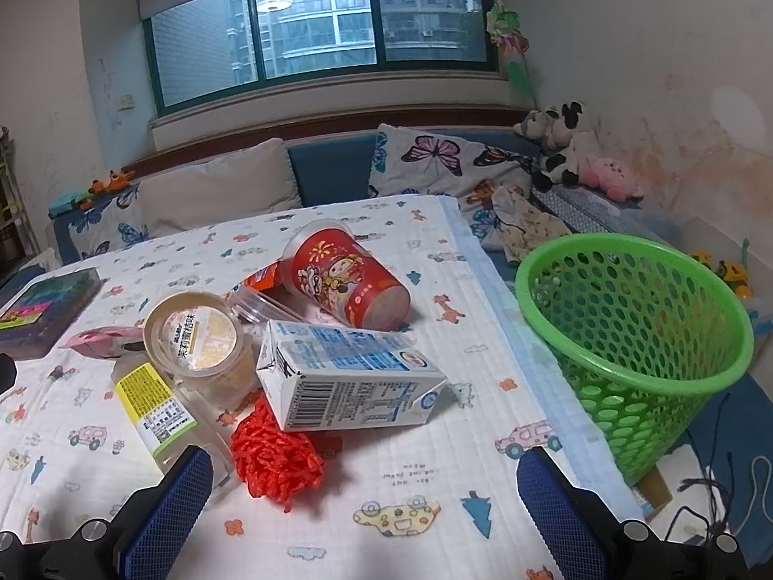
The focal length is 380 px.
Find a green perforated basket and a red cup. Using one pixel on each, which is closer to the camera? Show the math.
Green perforated basket: pixel (646, 333), depth ≈ 41.5 cm
Red cup: pixel (325, 266), depth ≈ 33.7 cm
Compare the depths: 33.7 < 41.5
Closer: red cup
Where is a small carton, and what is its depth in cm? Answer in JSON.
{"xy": [325, 377], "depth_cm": 19.9}
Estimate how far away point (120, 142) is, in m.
1.417
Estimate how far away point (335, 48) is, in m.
1.662
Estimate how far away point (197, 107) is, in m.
1.696
